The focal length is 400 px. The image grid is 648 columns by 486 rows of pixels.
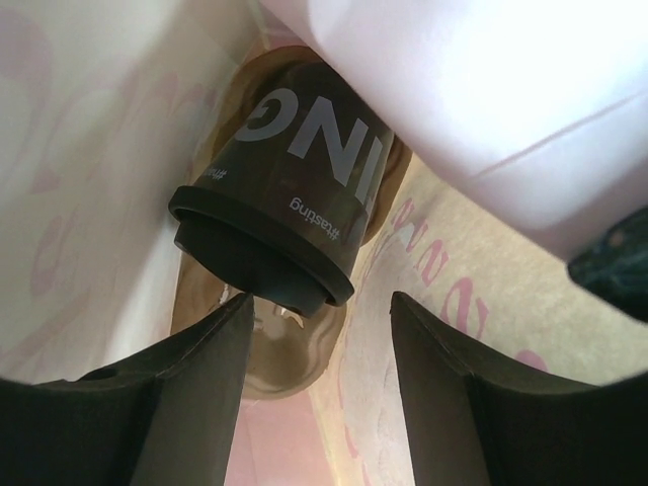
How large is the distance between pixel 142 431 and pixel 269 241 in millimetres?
68

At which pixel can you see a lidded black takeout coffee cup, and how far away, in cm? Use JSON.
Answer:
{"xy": [294, 223], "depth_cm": 12.4}

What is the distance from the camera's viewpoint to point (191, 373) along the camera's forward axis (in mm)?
83

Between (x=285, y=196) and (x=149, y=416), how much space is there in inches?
3.05

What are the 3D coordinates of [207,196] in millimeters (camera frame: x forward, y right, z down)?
(125, -37, -16)

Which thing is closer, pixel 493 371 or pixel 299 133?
pixel 493 371

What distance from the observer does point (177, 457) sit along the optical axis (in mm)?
76

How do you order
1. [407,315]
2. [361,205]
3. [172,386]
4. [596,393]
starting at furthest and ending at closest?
[361,205], [407,315], [172,386], [596,393]

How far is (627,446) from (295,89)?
0.451ft

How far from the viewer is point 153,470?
69 millimetres

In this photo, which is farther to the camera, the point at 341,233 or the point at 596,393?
the point at 341,233

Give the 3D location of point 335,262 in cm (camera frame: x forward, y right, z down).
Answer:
(13.0, 0.4, 0.5)

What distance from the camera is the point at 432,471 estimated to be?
0.092 m

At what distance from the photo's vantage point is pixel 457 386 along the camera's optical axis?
0.075m

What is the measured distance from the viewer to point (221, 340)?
0.105m

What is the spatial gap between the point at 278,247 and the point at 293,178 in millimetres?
24

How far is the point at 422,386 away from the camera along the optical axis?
0.330ft

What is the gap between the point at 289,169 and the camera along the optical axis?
5.08 inches

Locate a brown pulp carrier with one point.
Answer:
(273,354)
